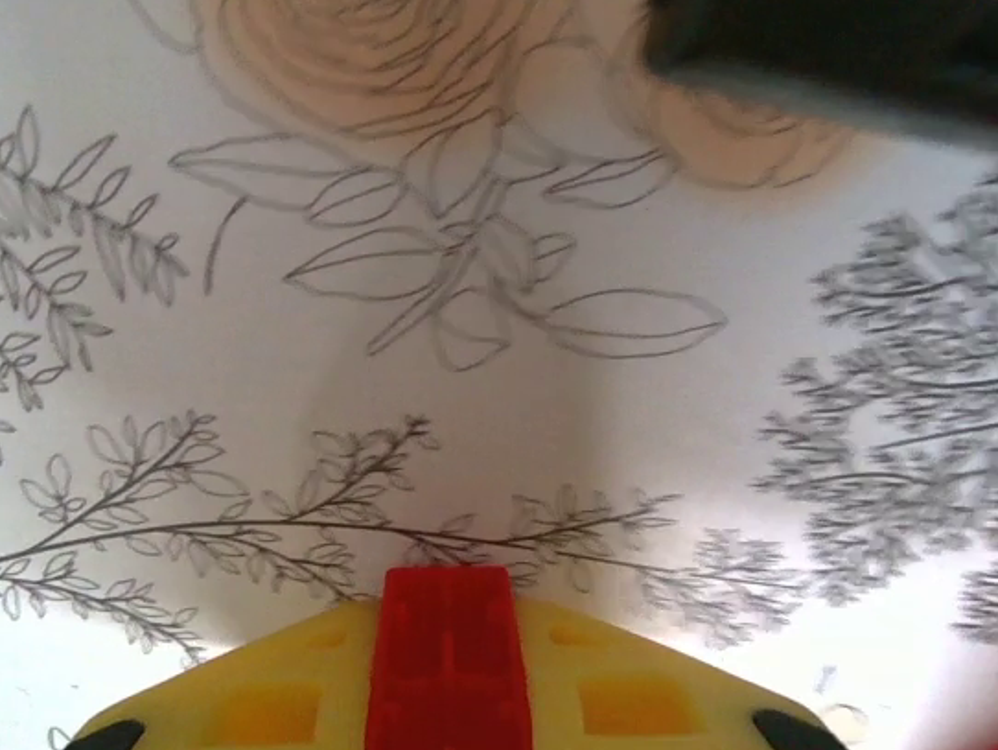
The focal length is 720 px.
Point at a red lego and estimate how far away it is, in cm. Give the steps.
Location: (450, 732)
Endpoints: (371, 691), (525, 691)
Apparent size = 525 - 371 = 154 px
Actual size ≈ 1.4 cm
Distance from the camera = focal length · actual size / apparent size = 720 · 1.4 / 154 = 6.5 cm
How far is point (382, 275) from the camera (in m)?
0.08
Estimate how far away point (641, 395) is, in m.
0.09
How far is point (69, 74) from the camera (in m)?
0.07
